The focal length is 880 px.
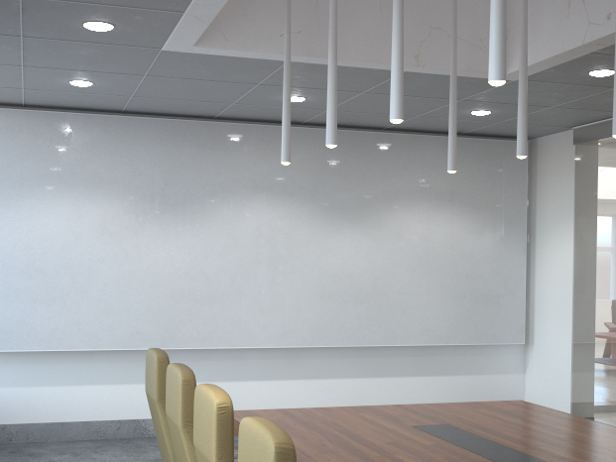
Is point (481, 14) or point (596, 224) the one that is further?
point (596, 224)

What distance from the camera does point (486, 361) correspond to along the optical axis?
423 inches

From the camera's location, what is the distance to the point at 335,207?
10.00 meters

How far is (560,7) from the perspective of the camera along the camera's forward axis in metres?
6.60

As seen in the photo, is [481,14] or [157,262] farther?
[157,262]

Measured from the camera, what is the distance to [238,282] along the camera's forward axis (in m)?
9.63

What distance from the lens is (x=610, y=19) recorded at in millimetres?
6032

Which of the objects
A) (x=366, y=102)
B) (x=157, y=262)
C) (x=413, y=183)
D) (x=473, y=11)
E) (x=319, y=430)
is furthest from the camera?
(x=413, y=183)

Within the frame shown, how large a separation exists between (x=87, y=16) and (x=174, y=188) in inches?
148

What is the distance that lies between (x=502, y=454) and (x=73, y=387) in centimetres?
580

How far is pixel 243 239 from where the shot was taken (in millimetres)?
9662

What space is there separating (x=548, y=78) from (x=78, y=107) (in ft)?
15.5

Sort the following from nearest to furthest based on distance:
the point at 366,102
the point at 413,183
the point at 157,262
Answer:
the point at 366,102 < the point at 157,262 < the point at 413,183

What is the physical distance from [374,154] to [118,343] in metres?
3.58

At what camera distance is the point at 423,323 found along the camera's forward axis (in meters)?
10.3

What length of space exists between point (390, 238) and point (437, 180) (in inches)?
35.8

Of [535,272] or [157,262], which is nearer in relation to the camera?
[157,262]

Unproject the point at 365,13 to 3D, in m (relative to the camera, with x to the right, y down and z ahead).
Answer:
(0.45, -1.69, 6.95)

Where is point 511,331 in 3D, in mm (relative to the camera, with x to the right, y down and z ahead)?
(2466, 1222, 10634)

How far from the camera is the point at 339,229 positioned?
1001 cm

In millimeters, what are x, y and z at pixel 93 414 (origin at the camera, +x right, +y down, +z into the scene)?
(-2290, 1966, 9304)

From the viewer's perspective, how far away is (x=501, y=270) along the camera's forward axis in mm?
10619

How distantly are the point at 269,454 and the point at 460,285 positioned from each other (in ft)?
26.8
